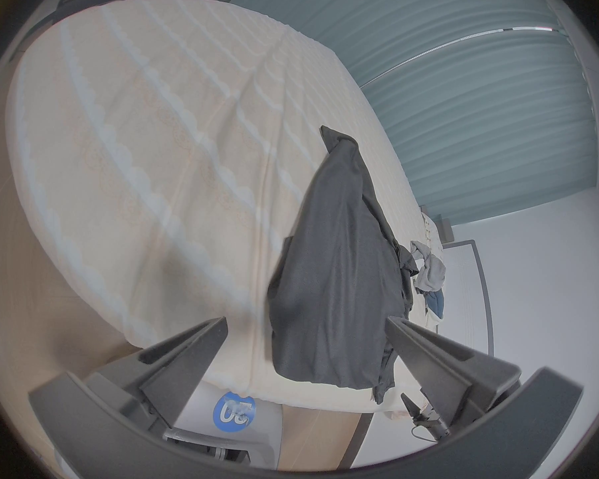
How much farther away does pixel (428,226) sit than pixel (284,147)?
103.3 cm
From this vantage point, how far off is pixel (399,165)?
102.2 cm
Taking 3.4 cm as the threshold, is pixel (209,352) beyond it from the camera? Write 1 for yes and 0 for no.
1
Which one is more in the foreground, pixel (168,273) or pixel (368,378)?
pixel (168,273)
Find the distance between pixel (264,303) and the camera.
16.2 cm
Pixel (284,147) and pixel (368,378): distance?
42.3 cm
